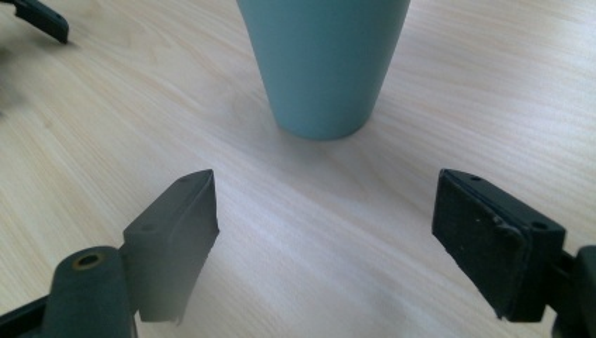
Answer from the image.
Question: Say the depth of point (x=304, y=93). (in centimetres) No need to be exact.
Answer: Around 16cm.

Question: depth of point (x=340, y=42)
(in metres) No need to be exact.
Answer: Around 0.13m.

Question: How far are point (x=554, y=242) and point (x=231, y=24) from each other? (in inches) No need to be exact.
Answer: Around 11in.

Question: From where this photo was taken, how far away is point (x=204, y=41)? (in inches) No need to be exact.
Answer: Around 10in.

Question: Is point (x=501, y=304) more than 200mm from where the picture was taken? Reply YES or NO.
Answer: NO.

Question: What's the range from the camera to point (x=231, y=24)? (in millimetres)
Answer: Around 275mm.

